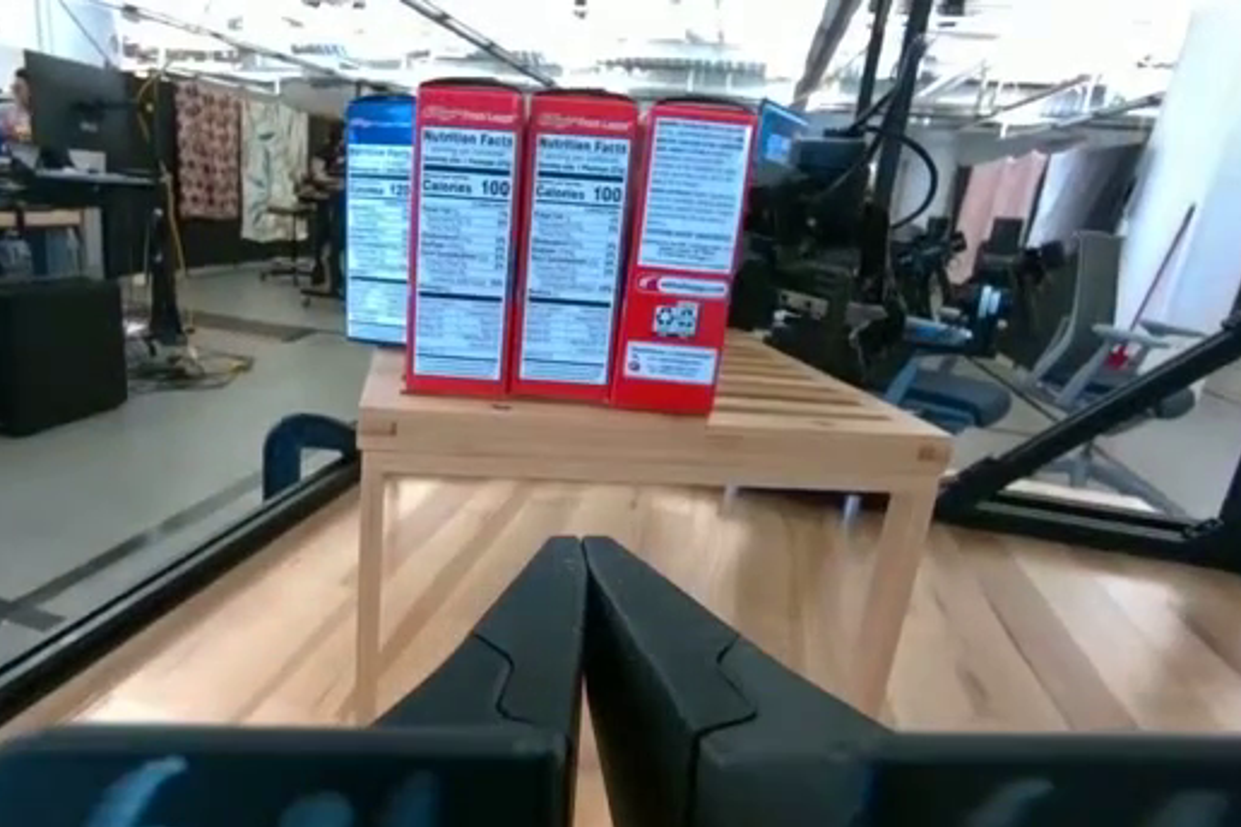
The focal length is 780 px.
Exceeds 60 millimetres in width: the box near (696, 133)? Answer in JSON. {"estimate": false}
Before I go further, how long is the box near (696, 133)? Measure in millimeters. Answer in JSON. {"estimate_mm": 119}
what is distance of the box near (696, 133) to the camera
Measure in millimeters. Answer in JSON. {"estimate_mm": 293}
